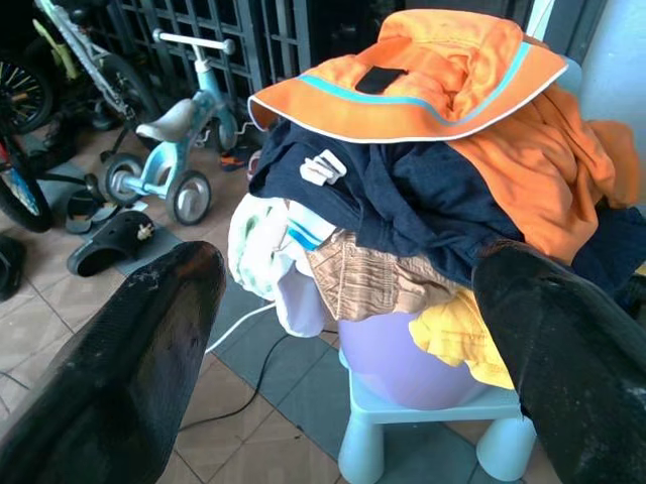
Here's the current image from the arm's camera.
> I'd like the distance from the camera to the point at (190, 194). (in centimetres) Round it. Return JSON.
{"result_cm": 125}
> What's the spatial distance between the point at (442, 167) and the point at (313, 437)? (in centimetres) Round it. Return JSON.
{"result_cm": 74}
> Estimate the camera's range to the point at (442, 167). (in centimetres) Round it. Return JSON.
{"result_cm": 31}
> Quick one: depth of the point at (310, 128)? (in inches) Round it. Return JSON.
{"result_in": 15}
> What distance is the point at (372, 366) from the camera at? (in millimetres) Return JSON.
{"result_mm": 559}
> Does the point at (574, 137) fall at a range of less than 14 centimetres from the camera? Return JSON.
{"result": false}
